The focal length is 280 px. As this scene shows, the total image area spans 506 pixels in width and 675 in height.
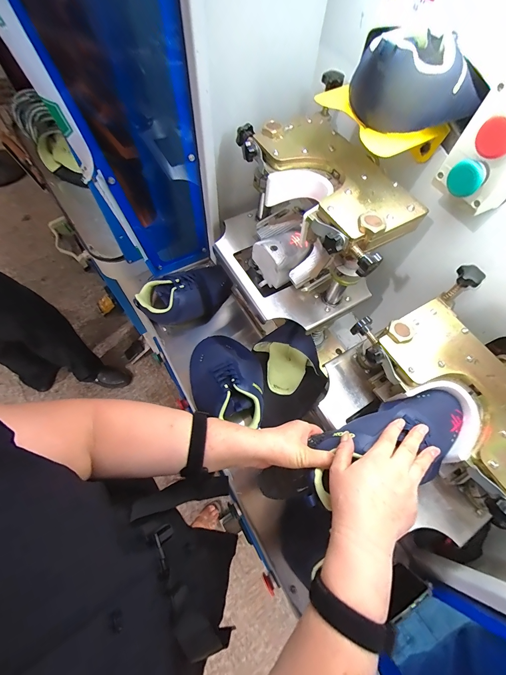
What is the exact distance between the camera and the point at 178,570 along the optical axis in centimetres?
31.8

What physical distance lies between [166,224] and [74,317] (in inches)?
45.20

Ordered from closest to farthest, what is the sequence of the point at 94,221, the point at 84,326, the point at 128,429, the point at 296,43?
1. the point at 128,429
2. the point at 296,43
3. the point at 94,221
4. the point at 84,326

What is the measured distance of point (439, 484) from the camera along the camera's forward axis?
0.428 meters

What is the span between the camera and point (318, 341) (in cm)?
67.2

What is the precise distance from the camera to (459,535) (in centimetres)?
40.5

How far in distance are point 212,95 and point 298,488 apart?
61.1 cm

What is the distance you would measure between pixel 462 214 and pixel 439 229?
0.042 meters

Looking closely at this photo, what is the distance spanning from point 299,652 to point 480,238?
535 millimetres

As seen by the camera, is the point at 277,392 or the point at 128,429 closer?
the point at 128,429

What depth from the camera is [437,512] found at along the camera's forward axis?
0.413 meters

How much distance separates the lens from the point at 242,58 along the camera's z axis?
0.431 m

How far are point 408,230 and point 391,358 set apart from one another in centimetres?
19.5

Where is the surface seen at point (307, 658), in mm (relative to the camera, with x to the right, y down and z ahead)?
(46, 269, 237)

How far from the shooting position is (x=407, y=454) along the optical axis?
34.5 centimetres

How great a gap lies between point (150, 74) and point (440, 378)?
876 millimetres

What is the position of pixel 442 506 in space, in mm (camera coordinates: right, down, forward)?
(280, 250, 416)

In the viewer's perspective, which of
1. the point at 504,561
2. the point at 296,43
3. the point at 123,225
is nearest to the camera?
the point at 504,561

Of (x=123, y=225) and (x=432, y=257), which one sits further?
(x=123, y=225)

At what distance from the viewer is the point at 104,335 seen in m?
1.569

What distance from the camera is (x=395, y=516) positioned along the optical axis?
0.958 feet

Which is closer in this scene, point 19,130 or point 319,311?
point 319,311

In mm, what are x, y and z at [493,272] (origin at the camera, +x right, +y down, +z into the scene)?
(357, -96, 419)
